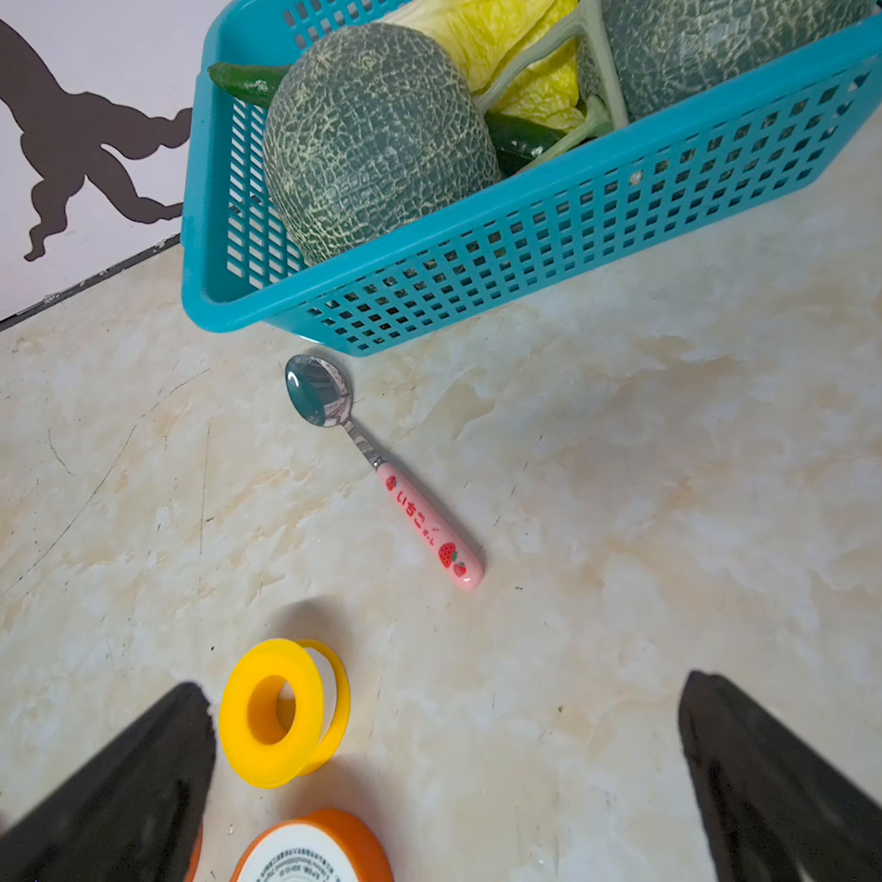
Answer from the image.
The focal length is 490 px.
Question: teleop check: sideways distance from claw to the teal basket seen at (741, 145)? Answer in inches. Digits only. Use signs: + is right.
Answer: +4.8

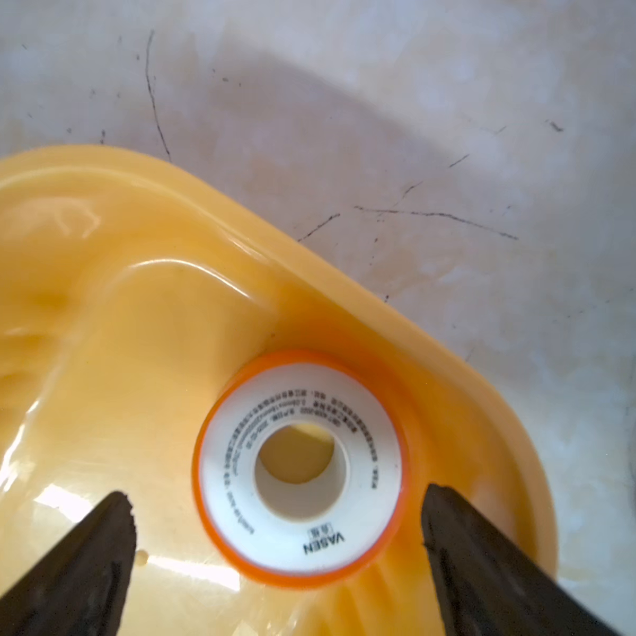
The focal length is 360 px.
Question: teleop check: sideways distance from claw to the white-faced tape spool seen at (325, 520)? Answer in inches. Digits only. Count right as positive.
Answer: +0.6

